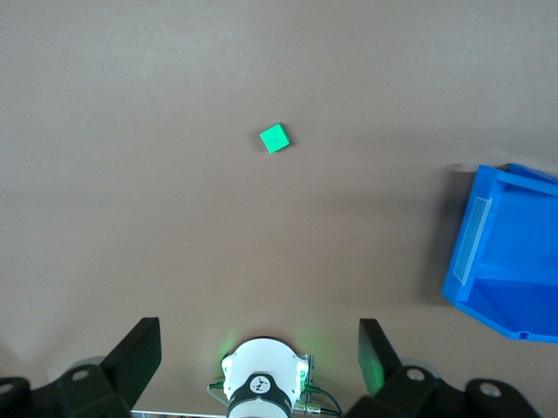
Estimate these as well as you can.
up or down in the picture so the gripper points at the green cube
up
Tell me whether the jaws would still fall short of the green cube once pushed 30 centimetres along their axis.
yes
